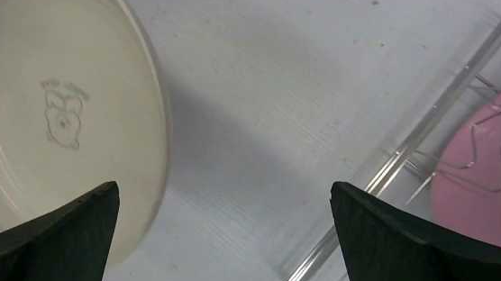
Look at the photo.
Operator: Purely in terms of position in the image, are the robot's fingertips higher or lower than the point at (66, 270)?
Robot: Higher.
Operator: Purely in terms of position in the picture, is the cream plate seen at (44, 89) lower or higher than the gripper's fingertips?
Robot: Higher.
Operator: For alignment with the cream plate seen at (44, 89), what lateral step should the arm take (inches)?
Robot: 4.8 inches left.
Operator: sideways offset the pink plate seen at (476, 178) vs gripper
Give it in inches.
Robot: 9.3 inches right.
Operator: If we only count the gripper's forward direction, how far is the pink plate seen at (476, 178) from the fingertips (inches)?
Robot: About 4.2 inches.
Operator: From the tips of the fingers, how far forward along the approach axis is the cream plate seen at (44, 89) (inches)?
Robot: About 4.0 inches.
